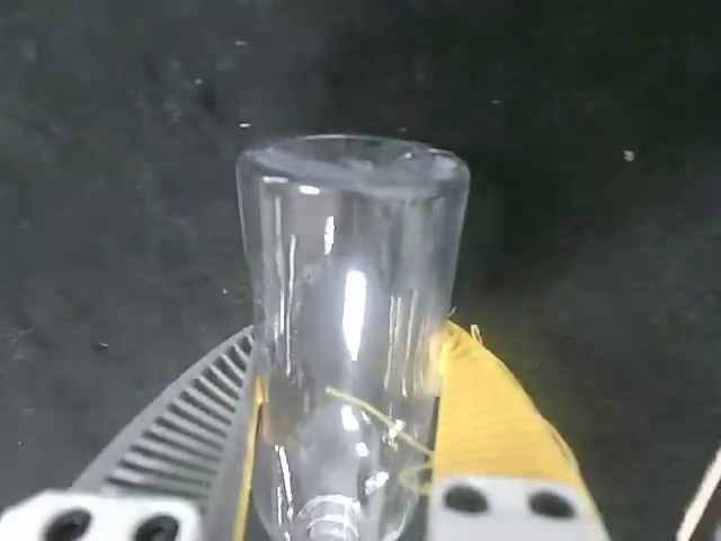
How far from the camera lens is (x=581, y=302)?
0.430ft

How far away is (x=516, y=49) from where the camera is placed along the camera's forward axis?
0.11 m

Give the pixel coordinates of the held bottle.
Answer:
(350, 283)

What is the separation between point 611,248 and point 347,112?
7.2 cm

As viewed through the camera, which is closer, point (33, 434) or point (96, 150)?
point (96, 150)

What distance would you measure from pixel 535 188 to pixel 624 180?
0.063 ft

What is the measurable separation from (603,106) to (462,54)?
33 millimetres

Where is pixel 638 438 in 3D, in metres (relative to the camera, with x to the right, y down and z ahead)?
(0.081, 0.049, 0.142)

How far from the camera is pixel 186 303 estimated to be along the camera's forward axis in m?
0.16

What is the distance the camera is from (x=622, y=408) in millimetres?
140

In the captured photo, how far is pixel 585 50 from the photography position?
11.1cm

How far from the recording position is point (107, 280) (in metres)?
0.16

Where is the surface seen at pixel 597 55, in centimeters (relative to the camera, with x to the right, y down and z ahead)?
(5.4, -4.5, 11.1)

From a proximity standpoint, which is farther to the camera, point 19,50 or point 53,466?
point 53,466

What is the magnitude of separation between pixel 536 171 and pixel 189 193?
93 millimetres

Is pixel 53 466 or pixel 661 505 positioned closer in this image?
pixel 661 505

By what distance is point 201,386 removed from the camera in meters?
0.13

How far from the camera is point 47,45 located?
13.8 cm
